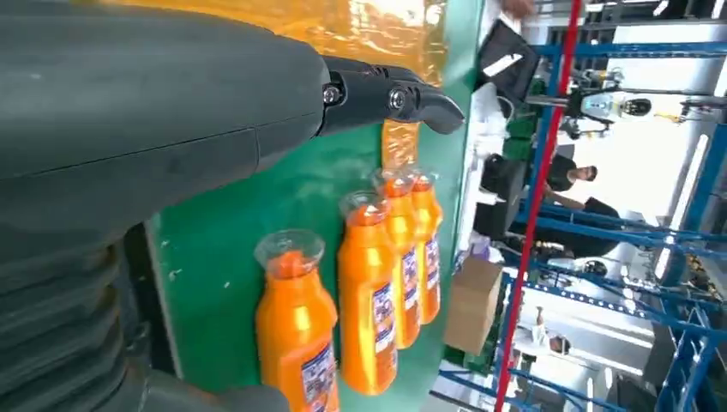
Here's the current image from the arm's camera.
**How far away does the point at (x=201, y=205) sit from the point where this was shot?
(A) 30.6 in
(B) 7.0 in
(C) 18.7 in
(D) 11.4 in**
(D) 11.4 in

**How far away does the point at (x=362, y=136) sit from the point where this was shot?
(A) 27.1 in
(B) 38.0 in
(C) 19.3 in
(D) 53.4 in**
(C) 19.3 in

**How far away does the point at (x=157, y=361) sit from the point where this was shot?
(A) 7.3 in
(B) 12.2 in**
(B) 12.2 in

